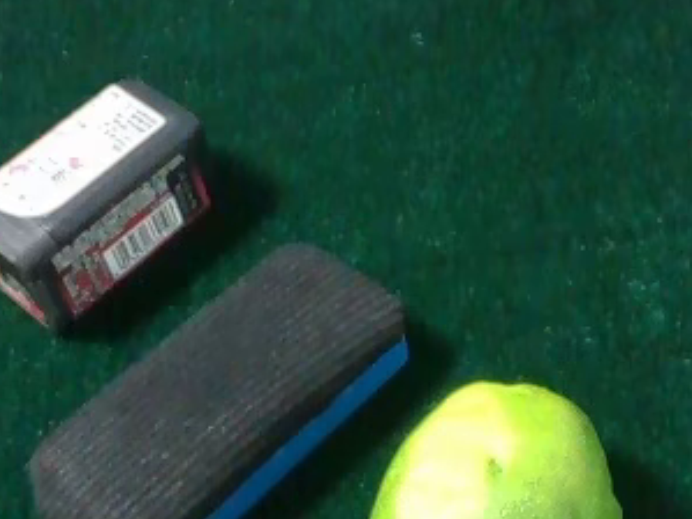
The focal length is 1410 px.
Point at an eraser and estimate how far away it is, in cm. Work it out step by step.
Position in the image: (144, 478)
Edges: (156, 349), (279, 481)
Size in pixels = sqrt((279 - 156)^2 + (481 - 349)^2) = 180 px
Physical size: about 5.5 cm
Depth = focal length * physical size / size in pixels = 1410 * 5.5 / 180 = 43.1 cm
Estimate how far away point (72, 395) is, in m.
0.455
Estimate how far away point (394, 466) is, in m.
0.371
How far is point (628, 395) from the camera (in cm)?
42.8
